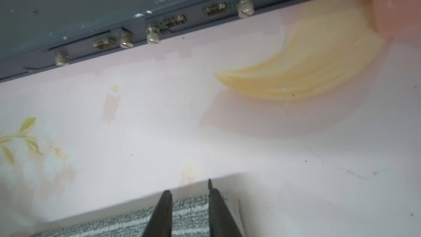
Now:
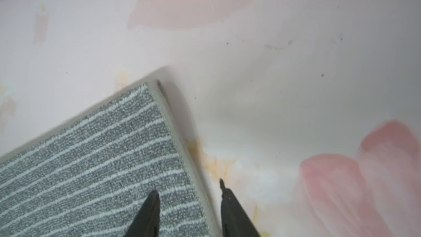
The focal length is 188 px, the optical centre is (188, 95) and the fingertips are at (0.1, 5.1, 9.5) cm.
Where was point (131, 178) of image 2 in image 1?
out of view
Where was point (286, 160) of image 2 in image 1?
out of view
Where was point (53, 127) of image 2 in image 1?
[112, 204]
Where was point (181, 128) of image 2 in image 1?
out of view
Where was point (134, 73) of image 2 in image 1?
[204, 171]
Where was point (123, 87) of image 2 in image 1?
[190, 182]
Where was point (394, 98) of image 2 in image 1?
out of view
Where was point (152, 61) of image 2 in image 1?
[224, 163]
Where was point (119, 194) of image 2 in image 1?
out of view
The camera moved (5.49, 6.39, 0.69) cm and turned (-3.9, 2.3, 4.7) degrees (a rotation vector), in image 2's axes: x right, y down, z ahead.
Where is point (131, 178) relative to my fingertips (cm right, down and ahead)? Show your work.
Same point in image 1: out of view, so can't triangulate
Estimated depth ≈ 15.8 cm
Right of the camera ≈ -4.8 cm
Down from the camera ≈ 6.5 cm
Offset = (right, down, depth) − fingertips = (-4.8, 6.5, 15.8) − (0.1, 5.1, 9.5) = (-4.9, 1.4, 6.3) cm
Between the fingers? no
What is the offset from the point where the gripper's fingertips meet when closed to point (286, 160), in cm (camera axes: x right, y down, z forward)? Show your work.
Same point in image 1: out of view, so can't triangulate
Estimated depth ≈ 13.1 cm
Right of the camera ≈ 6.8 cm
Down from the camera ≈ 4.2 cm
Offset = (right, down, depth) − fingertips = (6.8, 4.2, 13.1) − (0.1, 5.1, 9.5) = (6.7, -0.9, 3.6) cm
Between the fingers? no
